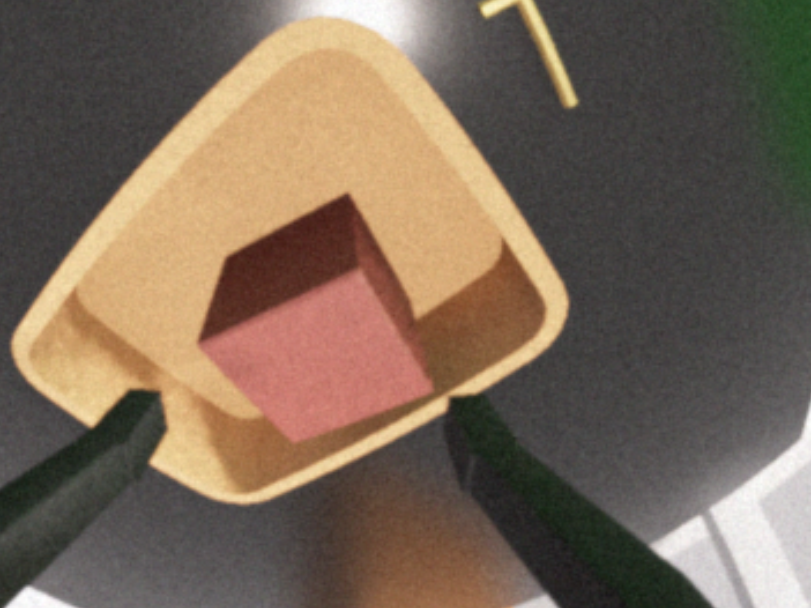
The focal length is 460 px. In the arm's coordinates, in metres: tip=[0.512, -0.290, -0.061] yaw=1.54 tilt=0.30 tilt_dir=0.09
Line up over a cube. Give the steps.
Cube: pixel (315, 324)
Where the gripper would land: (304, 338)
Offset right in the picture ≈ 0.004 m
Offset up in the picture ≈ 0.005 m
Picture right, in the arm's axes = (cos(yaw), sin(yaw)) = (cos(1.54), sin(1.54)) = (0.031, 1.000)
Picture up, in the arm's axes = (-sin(yaw), cos(yaw)) = (-1.000, 0.031)
Move = offset right × picture right + offset up × picture up = 0.004 × (0.031, 1.000) + 0.005 × (-1.000, 0.031) = (-0.005, 0.004) m
New position = tip + move = (0.512, -0.290) + (-0.005, 0.004) = (0.507, -0.286) m
Distance to move = √((-0.005)² + 0.004²) = 0.006 m
Lined up already (within 0.02 m)? 0.006 < 0.02, so yes
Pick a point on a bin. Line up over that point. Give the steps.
Bin: pixel (259, 190)
Where the gripper would land: (304, 338)
Offset right in the picture ≈ -0.017 m
Offset up in the picture ≈ 0.023 m
Picture right, in the arm's axes = (cos(yaw), sin(yaw)) = (cos(1.54), sin(1.54)) = (0.031, 1.000)
Picture up, in the arm's axes = (-sin(yaw), cos(yaw)) = (-1.000, 0.031)
Move = offset right × picture right + offset up × picture up = -0.017 × (0.031, 1.000) + 0.023 × (-1.000, 0.031) = (-0.024, -0.016) m
New position = tip + move = (0.512, -0.290) + (-0.024, -0.016) = (0.488, -0.306) m
Distance to move = √((-0.024)² + (-0.016)²) = 0.029 m
Lined up already (within 0.02 m)? 0.029 ≥ 0.02, so no
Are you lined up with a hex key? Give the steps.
Hex key: pixel (537, 31)
Where the gripper would land: (304, 338)
Offset right in the picture ≈ 0.081 m
Offset up in the picture ≈ 0.086 m
Picture right, in the arm's axes = (cos(yaw), sin(yaw)) = (cos(1.54), sin(1.54)) = (0.031, 1.000)
Picture up, in the arm's axes = (-sin(yaw), cos(yaw)) = (-1.000, 0.031)
Move = offset right × picture right + offset up × picture up = 0.081 × (0.031, 1.000) + 0.086 × (-1.000, 0.031) = (-0.083, 0.084) m
New position = tip + move = (0.512, -0.290) + (-0.083, 0.084) = (0.429, -0.206) m
Distance to move = √((-0.083)² + 0.084²) = 0.118 m
Lined up (within 0.02 m)? 0.118 ≥ 0.02, so no
